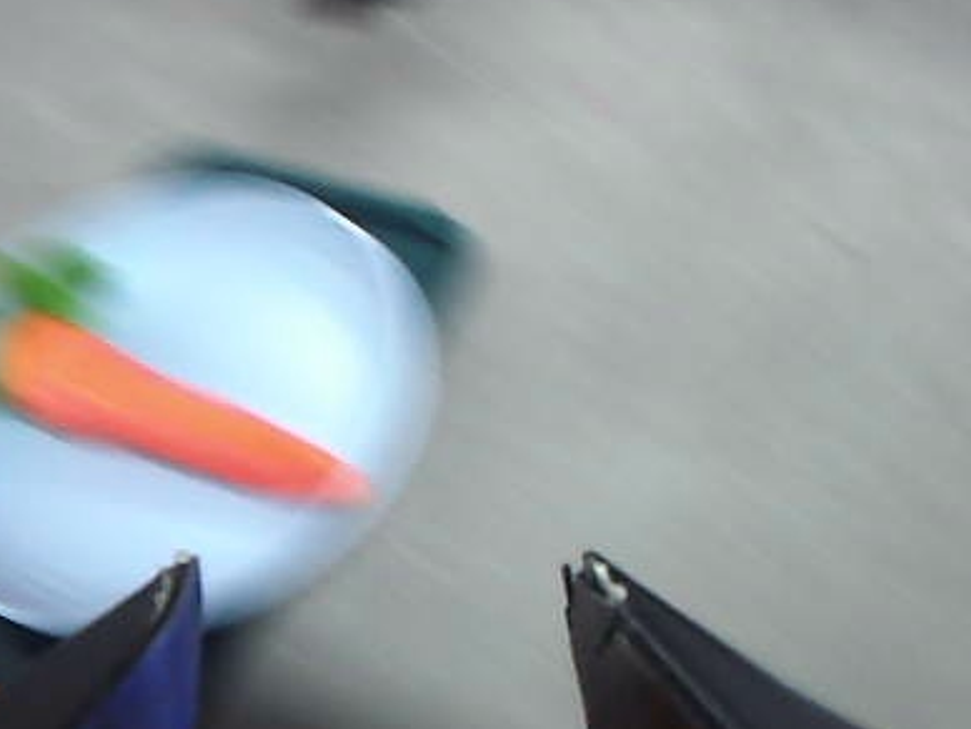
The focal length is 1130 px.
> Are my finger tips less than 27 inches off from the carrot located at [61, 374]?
Yes
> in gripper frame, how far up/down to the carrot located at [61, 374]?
Down by 3.2 inches
